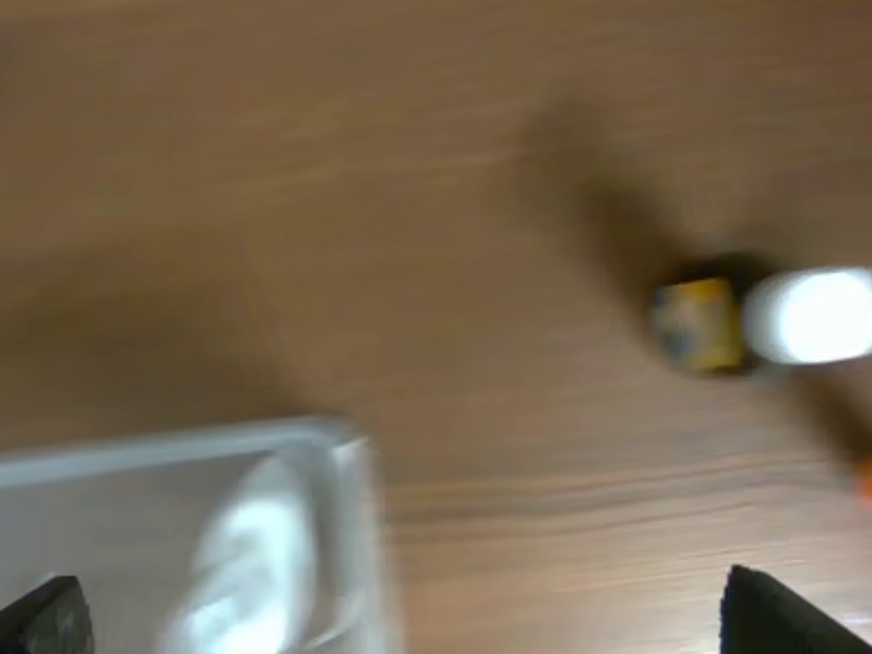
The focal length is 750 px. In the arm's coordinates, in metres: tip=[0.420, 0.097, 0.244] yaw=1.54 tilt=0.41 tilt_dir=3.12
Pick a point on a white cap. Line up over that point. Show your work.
White cap: pixel (822, 313)
Going straight down, the gripper lands at: (383, 412)
Offset right in the image ≈ 0.139 m
Offset up in the image ≈ 0.043 m
Image right, in the arm's axes = (cos(yaw), sin(yaw)) = (cos(1.54), sin(1.54)) = (0.031, 1.000)
Image up, in the arm's axes = (-sin(yaw), cos(yaw)) = (-1.000, 0.031)
Move = offset right × image right + offset up × image up = 0.139 × (0.031, 1.000) + 0.043 × (-1.000, 0.031) = (-0.039, 0.140) m
Target = tip + move = (0.420, 0.097) + (-0.039, 0.140) = (0.381, 0.237) m
Distance to move = √((-0.039)² + 0.140²) = 0.145 m
Lined up before moving (within 0.02 m)? 0.145 ≥ 0.02, so no
